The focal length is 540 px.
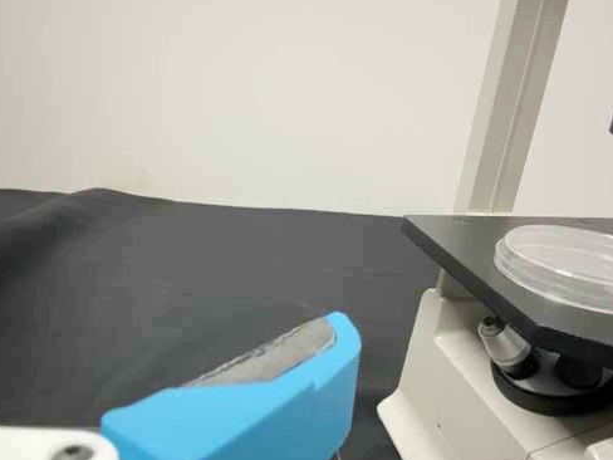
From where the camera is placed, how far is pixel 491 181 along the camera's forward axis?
1.454ft

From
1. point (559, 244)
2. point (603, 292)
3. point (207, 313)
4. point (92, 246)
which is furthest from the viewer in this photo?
point (92, 246)

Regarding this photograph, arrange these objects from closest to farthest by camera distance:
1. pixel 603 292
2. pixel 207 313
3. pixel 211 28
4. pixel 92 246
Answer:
pixel 603 292 → pixel 207 313 → pixel 92 246 → pixel 211 28

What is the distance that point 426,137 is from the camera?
97.4 centimetres

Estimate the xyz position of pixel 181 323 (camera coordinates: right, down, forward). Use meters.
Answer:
(-0.135, 0.101, 0.581)

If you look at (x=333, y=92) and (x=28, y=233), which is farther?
(x=333, y=92)

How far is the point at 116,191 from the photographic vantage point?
3.140 ft

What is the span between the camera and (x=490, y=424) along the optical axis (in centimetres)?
34.3

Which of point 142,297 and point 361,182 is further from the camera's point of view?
point 361,182

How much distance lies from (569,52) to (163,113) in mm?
667

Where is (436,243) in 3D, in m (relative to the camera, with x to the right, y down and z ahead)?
(0.082, 0.009, 0.352)

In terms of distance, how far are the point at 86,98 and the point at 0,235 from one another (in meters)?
0.38

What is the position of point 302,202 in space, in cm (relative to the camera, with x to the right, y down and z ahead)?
(-0.8, -5.0, 100.9)

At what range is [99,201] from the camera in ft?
2.90

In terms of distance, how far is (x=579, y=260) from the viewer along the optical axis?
308 millimetres

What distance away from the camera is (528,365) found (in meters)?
0.34

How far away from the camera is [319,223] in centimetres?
94.2

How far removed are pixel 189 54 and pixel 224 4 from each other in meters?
0.10

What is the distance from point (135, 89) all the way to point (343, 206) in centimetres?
41.8

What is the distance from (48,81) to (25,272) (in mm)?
432

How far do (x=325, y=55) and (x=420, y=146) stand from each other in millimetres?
225

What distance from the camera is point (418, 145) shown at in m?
0.98
